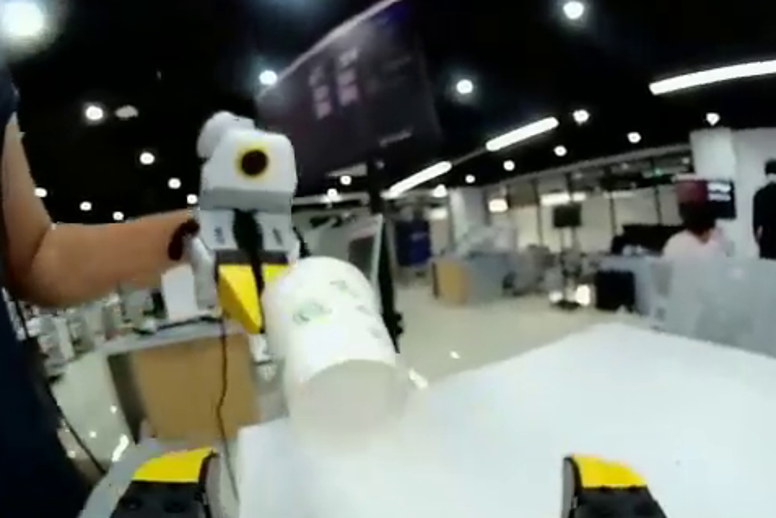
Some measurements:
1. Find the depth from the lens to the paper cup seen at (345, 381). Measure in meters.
Maybe 0.131 meters.
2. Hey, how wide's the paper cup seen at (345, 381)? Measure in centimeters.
4.8 centimeters, roughly.
